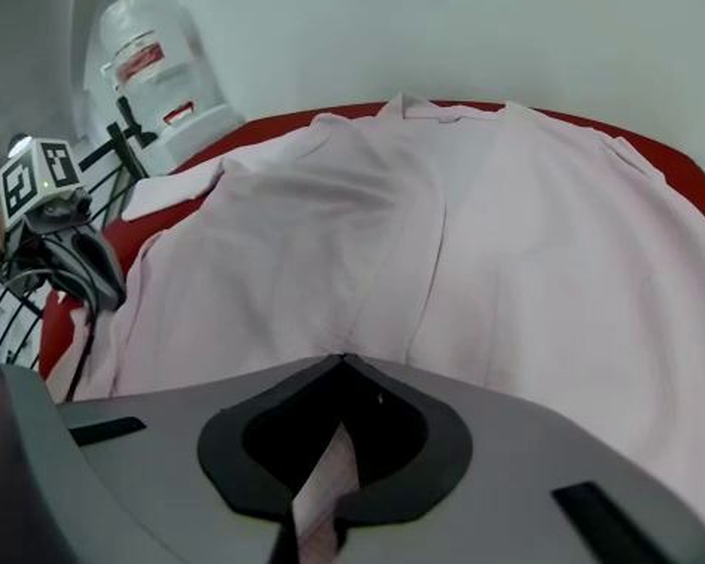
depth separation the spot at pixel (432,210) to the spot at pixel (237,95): 15 inches.
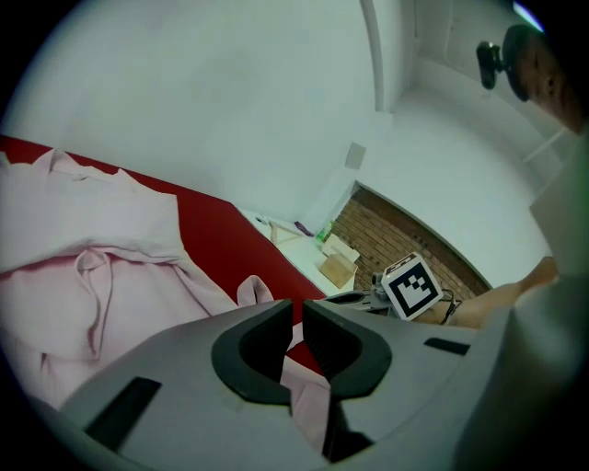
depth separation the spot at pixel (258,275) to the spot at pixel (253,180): 13 inches.
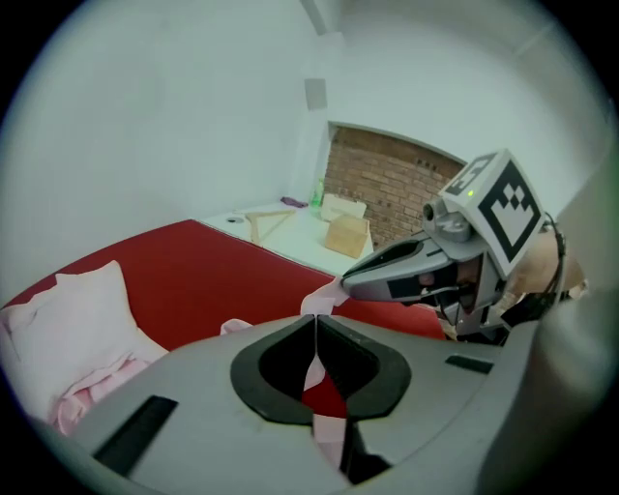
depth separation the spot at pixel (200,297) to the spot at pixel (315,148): 29 inches.
